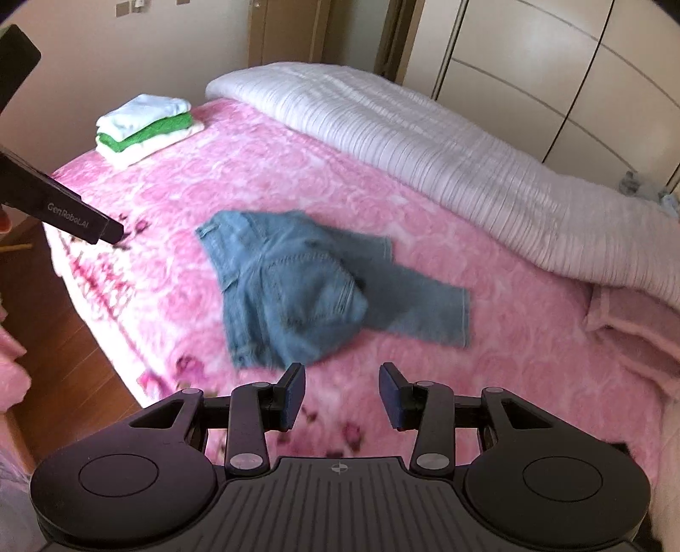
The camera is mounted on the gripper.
what depth is pixel (433,147) at
Answer in meters.
0.81 m.
What's the camera depth reading for pixel (168,311), in meters?
0.47 m.
How far off is pixel (246,381) from whoever took this picture, in meters?
0.43 m.
How far apart, point to point, are pixel (306,147) and pixel (433,147), in meters?
0.37 m.
Where along the depth axis is pixel (463,489), counting from the camera, in meters?
0.05 m.
